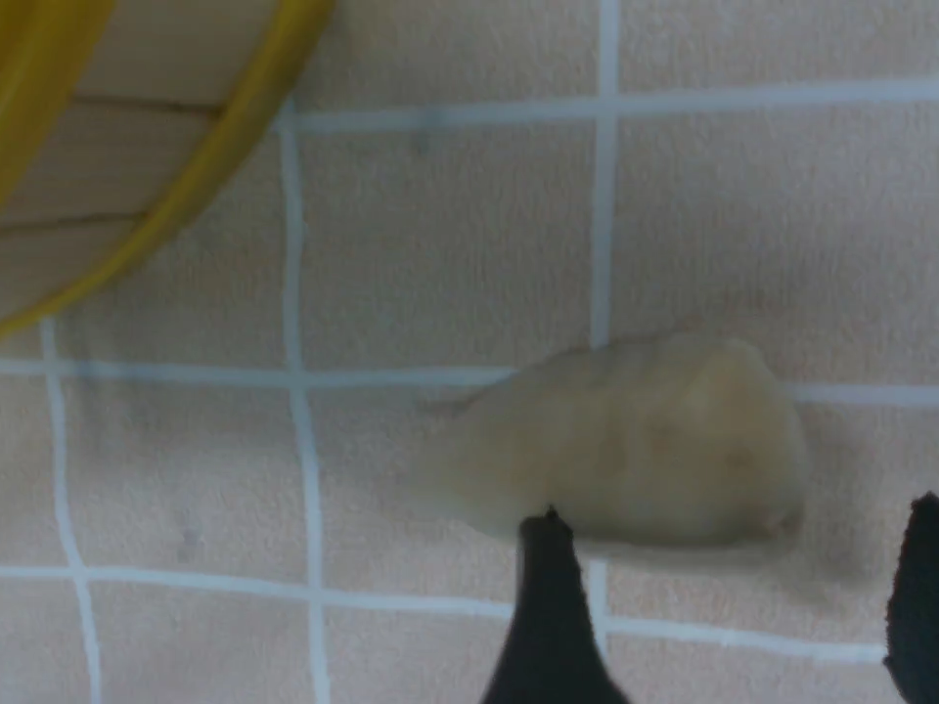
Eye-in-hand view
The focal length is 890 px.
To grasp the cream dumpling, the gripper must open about 30 millimetres.
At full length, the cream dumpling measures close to 56 millimetres.
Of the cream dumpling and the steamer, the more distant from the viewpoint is the cream dumpling.
